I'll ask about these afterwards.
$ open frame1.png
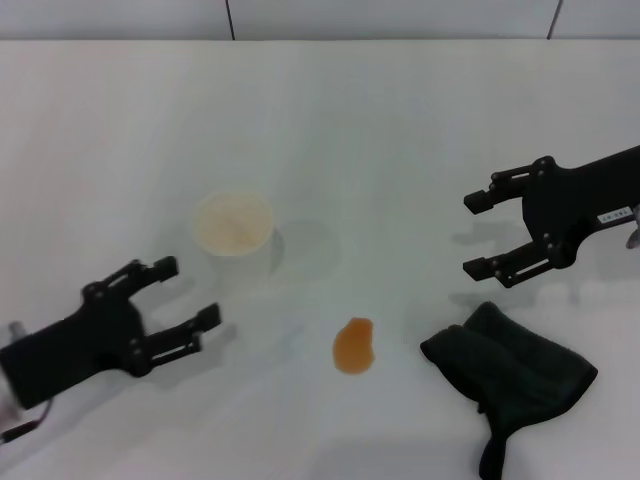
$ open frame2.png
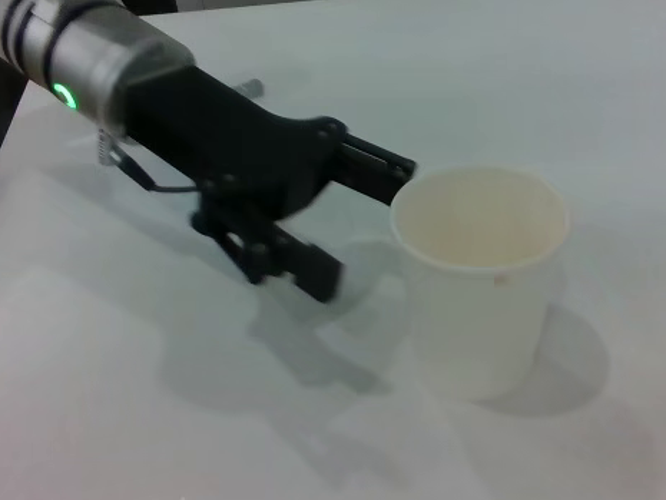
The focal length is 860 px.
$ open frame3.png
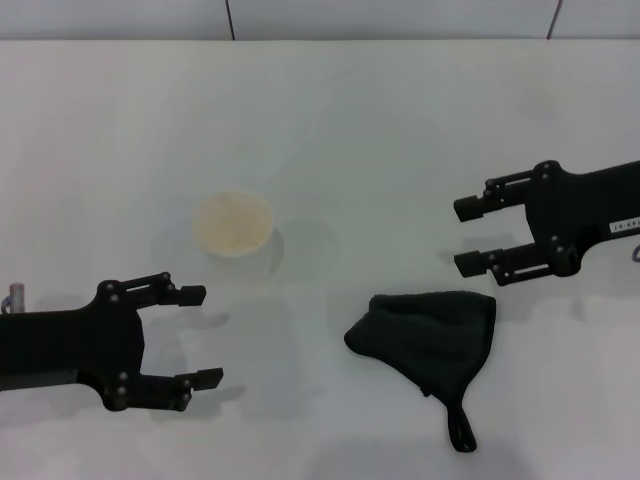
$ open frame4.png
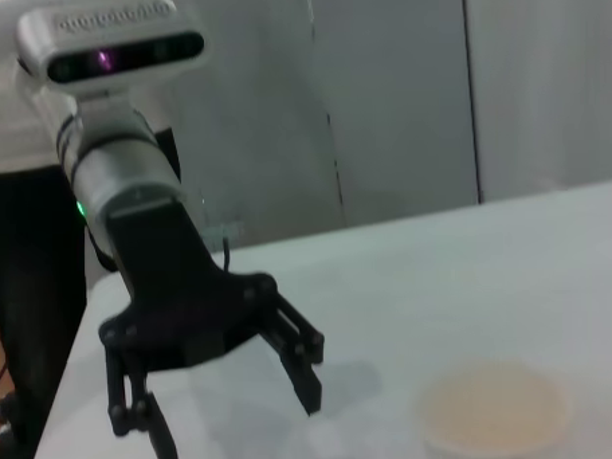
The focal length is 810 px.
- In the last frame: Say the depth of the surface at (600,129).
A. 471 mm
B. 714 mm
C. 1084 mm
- C. 1084 mm
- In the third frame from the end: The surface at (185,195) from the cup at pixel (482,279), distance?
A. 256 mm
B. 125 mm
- A. 256 mm
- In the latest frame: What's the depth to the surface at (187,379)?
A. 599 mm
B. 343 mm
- A. 599 mm
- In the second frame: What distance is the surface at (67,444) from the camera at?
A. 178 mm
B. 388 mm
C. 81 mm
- B. 388 mm
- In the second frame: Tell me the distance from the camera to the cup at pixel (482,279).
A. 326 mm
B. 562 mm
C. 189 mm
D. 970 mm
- A. 326 mm
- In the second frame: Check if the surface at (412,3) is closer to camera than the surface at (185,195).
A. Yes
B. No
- B. No
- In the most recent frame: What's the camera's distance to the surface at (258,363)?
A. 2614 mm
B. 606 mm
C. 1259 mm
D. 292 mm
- B. 606 mm
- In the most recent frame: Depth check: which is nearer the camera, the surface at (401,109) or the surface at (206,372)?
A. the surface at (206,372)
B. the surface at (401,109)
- A. the surface at (206,372)
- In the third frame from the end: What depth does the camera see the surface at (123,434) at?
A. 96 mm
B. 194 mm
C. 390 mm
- C. 390 mm
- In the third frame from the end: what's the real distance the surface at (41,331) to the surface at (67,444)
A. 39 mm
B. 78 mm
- B. 78 mm
